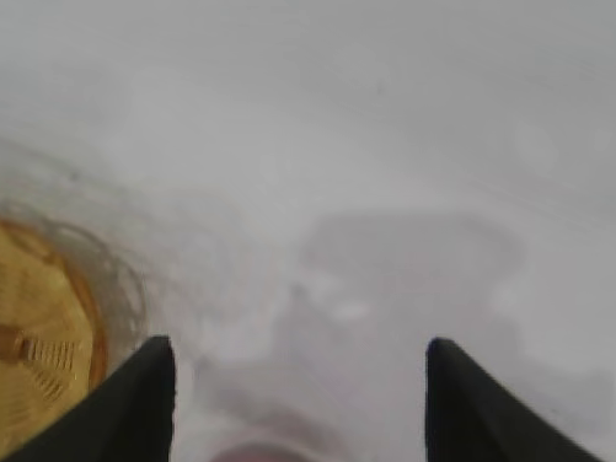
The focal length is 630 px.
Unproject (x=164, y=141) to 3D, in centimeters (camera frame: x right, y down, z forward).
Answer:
(-6.6, -4.1, 29.0)

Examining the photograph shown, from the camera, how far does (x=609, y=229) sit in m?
0.27

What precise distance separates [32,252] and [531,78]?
0.22 m

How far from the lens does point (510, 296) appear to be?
26.7 centimetres

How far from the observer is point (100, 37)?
0.982ft

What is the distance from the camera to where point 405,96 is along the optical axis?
0.28 m

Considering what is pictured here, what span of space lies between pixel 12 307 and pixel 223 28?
0.514 ft

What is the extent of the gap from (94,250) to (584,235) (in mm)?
212

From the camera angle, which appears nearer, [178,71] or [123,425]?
[123,425]

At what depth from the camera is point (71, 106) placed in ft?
0.97

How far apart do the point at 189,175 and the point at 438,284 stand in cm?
12.0

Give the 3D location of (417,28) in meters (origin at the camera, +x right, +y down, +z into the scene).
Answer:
(0.049, -0.090, 0.282)

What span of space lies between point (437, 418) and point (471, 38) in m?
0.21

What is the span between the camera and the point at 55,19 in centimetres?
30.3

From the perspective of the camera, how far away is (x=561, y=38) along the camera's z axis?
0.28 m

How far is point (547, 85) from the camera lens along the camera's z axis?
0.27 metres

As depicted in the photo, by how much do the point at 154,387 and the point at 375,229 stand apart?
17.9cm

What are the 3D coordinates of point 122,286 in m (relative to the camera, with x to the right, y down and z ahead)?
(-0.081, 0.024, 0.278)

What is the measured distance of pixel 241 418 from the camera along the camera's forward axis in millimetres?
281

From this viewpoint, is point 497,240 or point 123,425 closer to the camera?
point 123,425
